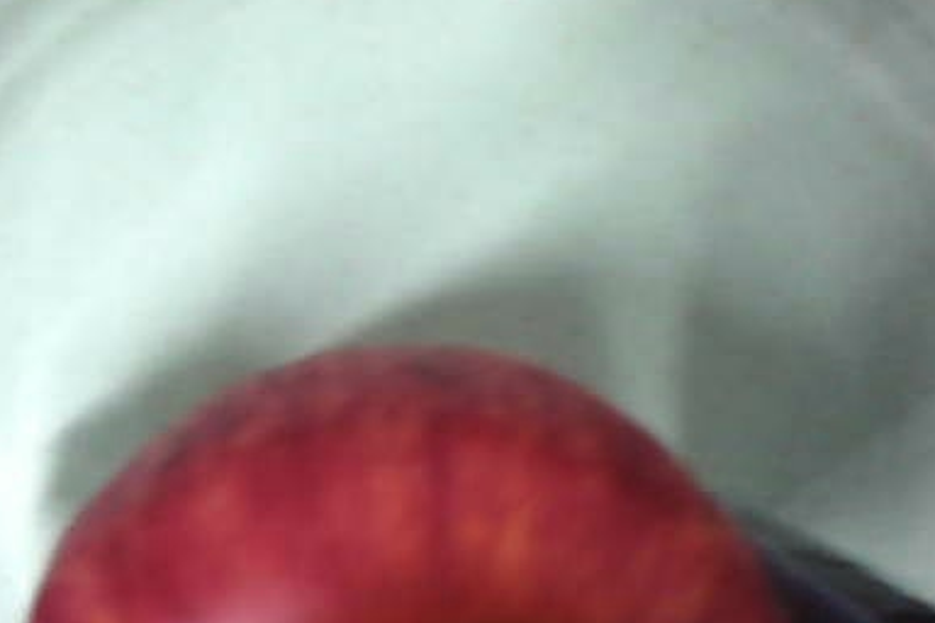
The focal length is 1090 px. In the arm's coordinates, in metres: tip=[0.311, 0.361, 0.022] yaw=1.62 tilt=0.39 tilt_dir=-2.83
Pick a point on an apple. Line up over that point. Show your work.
Apple: at (407, 582)
Where the gripper would land: (342, 525)
Offset right in the image ≈ 0.010 m
Offset up in the image ≈ 0.008 m, after correcting for the viewing angle (in raw pixels, the point is below the landing spot)
Image right, in the arm's axes = (cos(yaw), sin(yaw)) = (cos(1.62), sin(1.62)) = (-0.049, 0.999)
Image up, in the arm's axes = (-sin(yaw), cos(yaw)) = (-0.999, -0.049)
Move = offset right · image right + offset up · image up = 0.010 · (-0.049, 0.999) + 0.008 · (-0.999, -0.049) = (-0.008, 0.010) m
New position = tip + move = (0.311, 0.361) + (-0.008, 0.010) = (0.303, 0.371) m
Length of the move = √((-0.008)² + 0.010²) = 0.013 m
Lined up before the move (within 0.02 m)? 0.013 < 0.02, so yes
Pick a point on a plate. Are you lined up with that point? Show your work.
Plate: at (661, 62)
Where the gripper would land: (342, 525)
Offset right in the image ≈ 0.036 m
Offset up in the image ≈ 0.055 m
Image right, in the arm's axes = (cos(yaw), sin(yaw)) = (cos(1.62), sin(1.62)) = (-0.049, 0.999)
Image up, in the arm's axes = (-sin(yaw), cos(yaw)) = (-0.999, -0.049)
Move = offset right · image right + offset up · image up = 0.036 · (-0.049, 0.999) + 0.055 · (-0.999, -0.049) = (-0.057, 0.033) m
New position = tip + move = (0.311, 0.361) + (-0.057, 0.033) = (0.254, 0.394) m
Length of the move = √((-0.057)² + 0.033²) = 0.066 m
Lined up (within 0.02 m)? 0.066 ≥ 0.02, so no
